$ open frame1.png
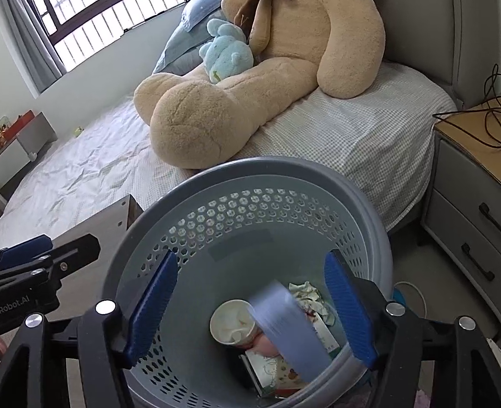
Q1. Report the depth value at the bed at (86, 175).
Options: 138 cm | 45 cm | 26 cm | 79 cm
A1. 79 cm

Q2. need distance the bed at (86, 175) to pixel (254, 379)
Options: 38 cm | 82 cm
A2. 82 cm

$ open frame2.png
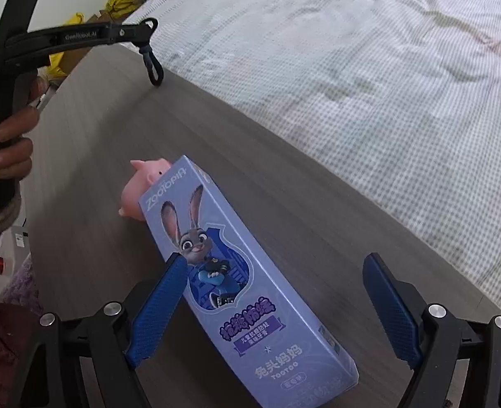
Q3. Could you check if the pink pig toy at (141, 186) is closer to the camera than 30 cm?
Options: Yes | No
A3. Yes

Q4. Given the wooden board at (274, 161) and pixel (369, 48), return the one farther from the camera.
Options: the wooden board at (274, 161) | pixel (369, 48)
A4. pixel (369, 48)

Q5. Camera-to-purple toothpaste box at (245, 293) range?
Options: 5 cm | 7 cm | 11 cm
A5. 11 cm

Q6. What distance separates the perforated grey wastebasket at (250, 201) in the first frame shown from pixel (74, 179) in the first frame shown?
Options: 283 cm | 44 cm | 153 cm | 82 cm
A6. 82 cm

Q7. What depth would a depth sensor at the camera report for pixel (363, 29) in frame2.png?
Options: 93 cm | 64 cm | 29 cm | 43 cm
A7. 29 cm

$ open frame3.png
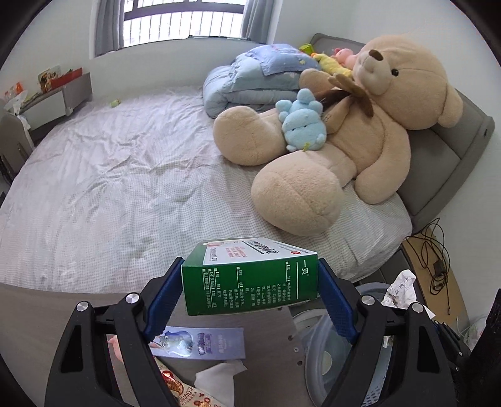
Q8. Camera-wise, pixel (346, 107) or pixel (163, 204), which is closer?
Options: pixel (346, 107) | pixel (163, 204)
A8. pixel (163, 204)

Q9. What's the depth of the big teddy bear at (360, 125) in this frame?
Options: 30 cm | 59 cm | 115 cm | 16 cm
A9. 59 cm

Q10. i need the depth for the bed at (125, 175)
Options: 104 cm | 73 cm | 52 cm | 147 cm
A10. 52 cm

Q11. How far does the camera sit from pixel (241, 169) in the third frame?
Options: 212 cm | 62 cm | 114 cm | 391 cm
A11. 62 cm

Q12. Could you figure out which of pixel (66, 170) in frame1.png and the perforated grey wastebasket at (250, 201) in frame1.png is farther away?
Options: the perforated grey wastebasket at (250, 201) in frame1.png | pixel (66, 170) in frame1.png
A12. pixel (66, 170) in frame1.png

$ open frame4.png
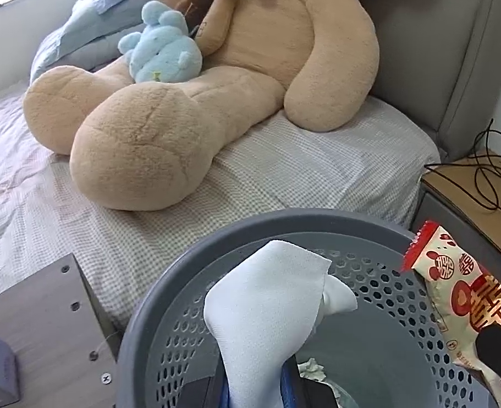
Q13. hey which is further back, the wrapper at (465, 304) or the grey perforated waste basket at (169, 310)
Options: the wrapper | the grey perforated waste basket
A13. the grey perforated waste basket

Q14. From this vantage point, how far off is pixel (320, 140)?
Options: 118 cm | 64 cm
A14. 64 cm

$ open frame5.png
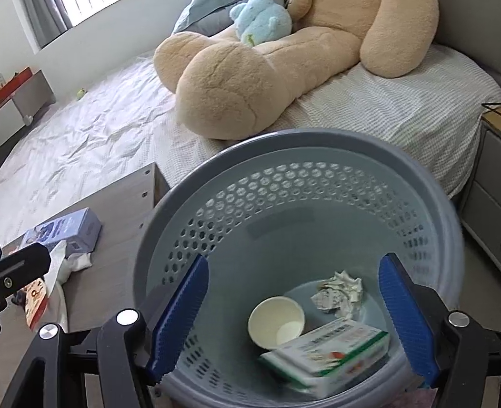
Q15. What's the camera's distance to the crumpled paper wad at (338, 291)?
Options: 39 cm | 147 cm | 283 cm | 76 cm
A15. 39 cm

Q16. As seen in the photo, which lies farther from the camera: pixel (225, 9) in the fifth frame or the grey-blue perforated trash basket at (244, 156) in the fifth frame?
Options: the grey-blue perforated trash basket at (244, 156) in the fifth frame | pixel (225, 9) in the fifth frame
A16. pixel (225, 9) in the fifth frame

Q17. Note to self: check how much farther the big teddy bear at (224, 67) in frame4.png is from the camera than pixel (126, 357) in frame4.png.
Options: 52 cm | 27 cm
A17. 52 cm

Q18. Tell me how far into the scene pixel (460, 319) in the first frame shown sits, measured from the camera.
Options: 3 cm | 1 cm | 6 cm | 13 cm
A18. 6 cm

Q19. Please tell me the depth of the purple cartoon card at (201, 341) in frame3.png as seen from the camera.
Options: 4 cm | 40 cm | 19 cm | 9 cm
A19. 19 cm

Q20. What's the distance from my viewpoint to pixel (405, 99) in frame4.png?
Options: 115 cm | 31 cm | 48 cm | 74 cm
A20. 74 cm

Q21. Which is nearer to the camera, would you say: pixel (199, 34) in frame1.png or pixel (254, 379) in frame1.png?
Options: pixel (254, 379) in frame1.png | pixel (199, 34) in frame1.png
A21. pixel (254, 379) in frame1.png

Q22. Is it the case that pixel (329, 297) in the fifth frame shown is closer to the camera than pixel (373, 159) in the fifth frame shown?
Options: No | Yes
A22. No

